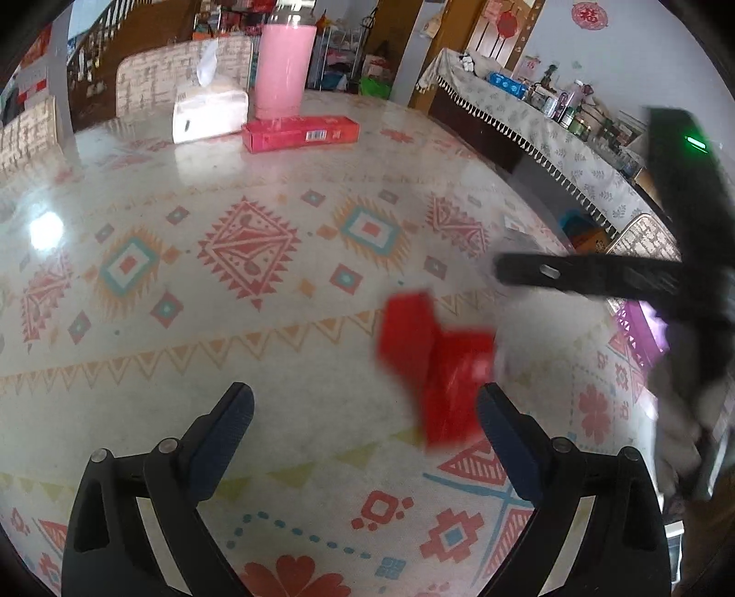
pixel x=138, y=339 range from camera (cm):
12
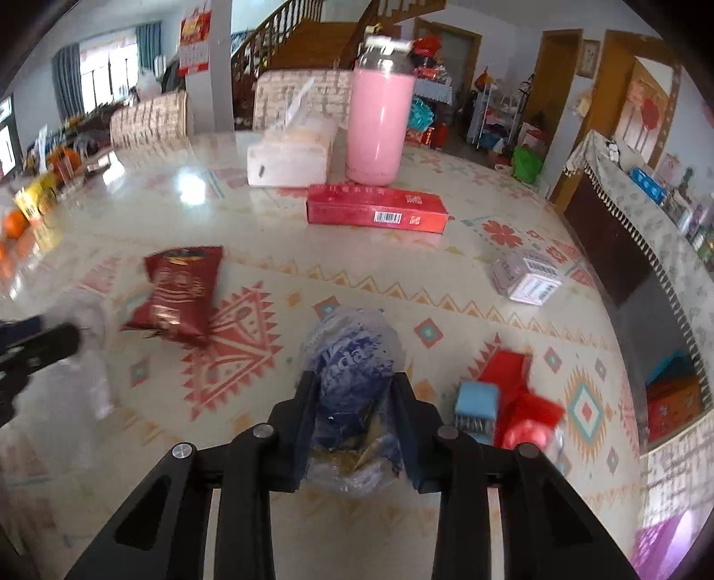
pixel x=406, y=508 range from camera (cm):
12
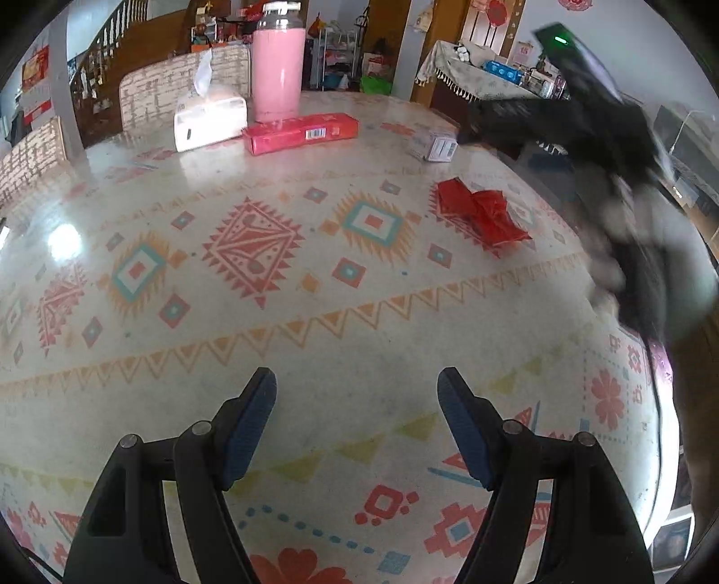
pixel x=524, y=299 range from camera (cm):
19
